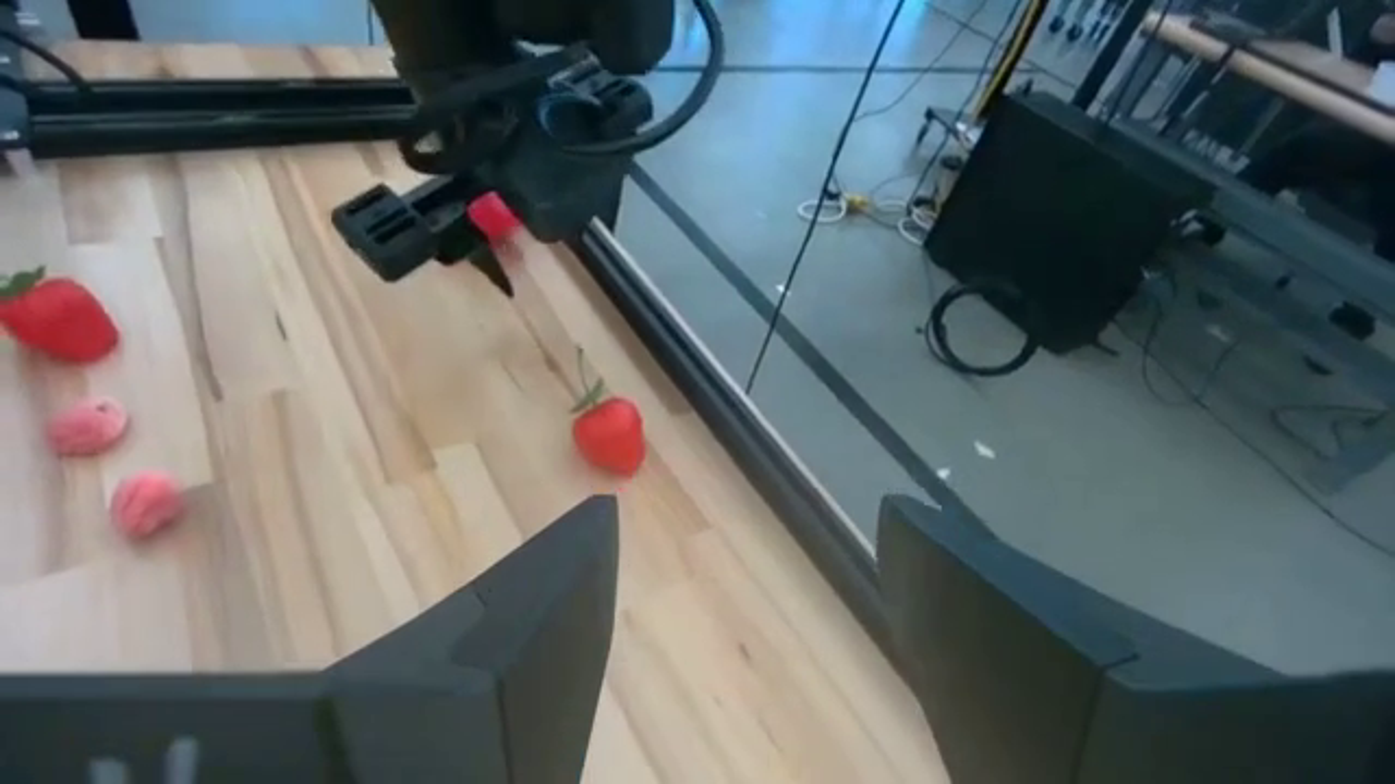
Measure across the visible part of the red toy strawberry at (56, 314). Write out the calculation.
Physical span: about 3.9 cm
Opposite edges: (40, 352), (71, 280)
Span in pixels = sqrt((71 - 40)^2 + (352 - 280)^2) = 78 px
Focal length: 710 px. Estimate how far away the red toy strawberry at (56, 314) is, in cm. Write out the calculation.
Depth = focal length * physical span / span in pixels = 710 * 3.9 / 78 = 35.5 cm
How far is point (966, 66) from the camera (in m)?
4.188
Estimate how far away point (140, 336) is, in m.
0.385
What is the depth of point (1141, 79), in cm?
219.5
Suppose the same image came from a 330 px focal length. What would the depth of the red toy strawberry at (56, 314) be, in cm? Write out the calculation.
Depth = focal length * physical span / span in pixels = 330 * 3.9 / 78 = 16.5 cm
